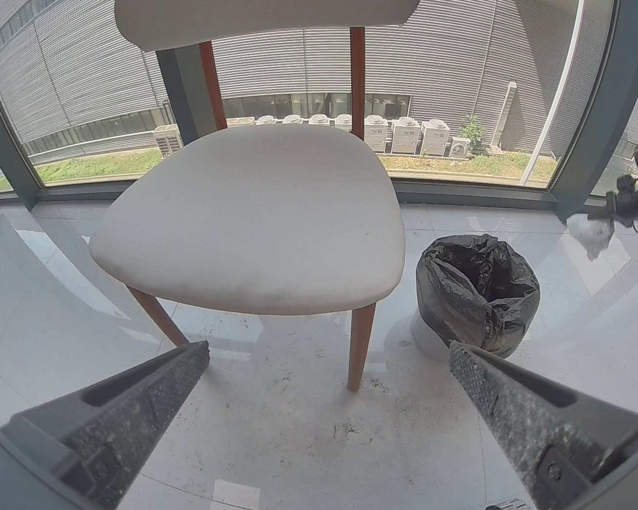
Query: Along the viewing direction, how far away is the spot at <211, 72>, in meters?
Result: 0.415 m
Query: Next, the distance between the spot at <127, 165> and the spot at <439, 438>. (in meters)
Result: 1.388 m
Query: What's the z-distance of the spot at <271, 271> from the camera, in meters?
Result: 0.215 m
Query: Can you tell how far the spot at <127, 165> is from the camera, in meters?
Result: 0.911 m
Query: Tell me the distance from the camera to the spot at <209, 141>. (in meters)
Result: 0.402 m
